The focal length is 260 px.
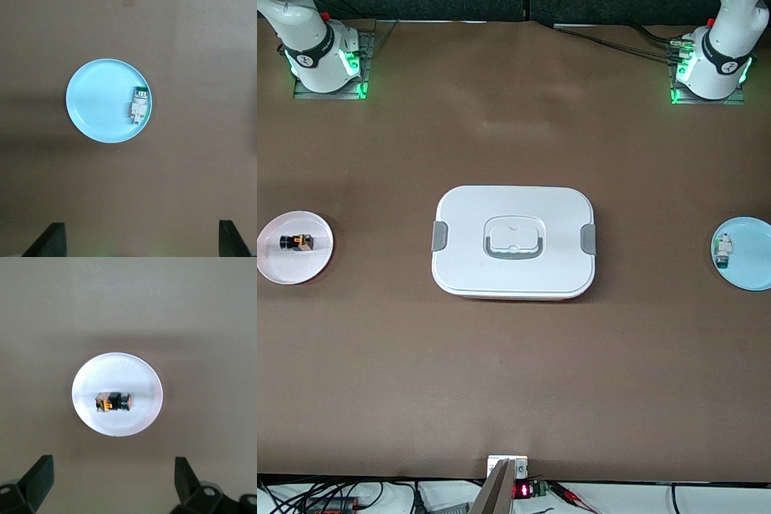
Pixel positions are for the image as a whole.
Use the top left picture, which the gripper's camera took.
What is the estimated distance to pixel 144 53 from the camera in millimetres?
550

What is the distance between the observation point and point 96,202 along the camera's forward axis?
26.19 inches

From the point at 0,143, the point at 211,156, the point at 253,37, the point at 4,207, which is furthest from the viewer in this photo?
the point at 4,207

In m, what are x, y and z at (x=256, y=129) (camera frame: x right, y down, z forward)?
(0.296, 0.002, 0.572)

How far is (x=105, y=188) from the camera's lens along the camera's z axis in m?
0.652

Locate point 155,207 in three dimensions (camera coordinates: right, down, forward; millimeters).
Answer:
(70, 202, 655)

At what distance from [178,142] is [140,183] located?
14.0 centimetres

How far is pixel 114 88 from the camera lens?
22.61 inches

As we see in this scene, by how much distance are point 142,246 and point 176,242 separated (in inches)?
3.70

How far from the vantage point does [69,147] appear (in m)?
0.628

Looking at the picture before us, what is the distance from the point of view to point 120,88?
22.57 inches

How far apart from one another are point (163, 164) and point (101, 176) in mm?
153

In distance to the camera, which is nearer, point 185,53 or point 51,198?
point 185,53

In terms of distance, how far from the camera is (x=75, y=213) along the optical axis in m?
0.680

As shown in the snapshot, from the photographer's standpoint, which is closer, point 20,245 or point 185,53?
point 185,53

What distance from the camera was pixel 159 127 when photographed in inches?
23.36

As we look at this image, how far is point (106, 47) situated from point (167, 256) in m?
0.558

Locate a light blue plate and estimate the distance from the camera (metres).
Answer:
[94,109], 0.591 metres
